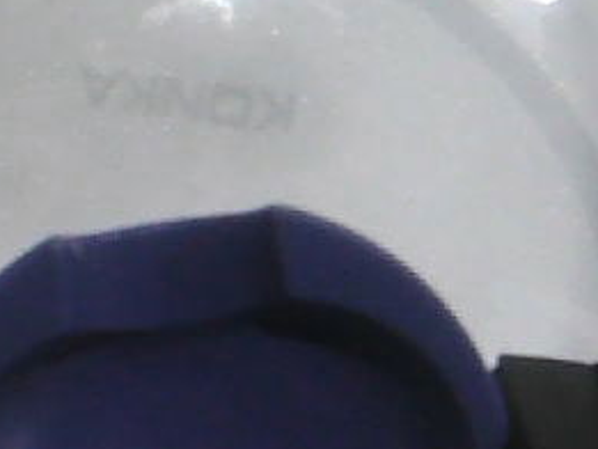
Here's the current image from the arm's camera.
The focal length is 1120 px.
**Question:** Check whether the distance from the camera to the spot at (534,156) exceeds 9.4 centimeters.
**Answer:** Yep

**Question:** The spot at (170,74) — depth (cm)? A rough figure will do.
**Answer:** Estimated at 18 centimeters.

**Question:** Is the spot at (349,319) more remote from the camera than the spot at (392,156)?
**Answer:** Nope

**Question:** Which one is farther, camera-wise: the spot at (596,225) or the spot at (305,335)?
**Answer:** It would be the spot at (596,225).

